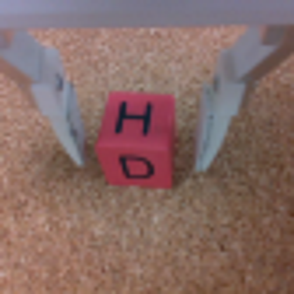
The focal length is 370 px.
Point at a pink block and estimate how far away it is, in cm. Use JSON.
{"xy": [134, 145], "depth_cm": 16.4}
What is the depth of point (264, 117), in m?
0.217
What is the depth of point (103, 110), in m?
0.233
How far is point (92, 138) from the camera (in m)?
0.220
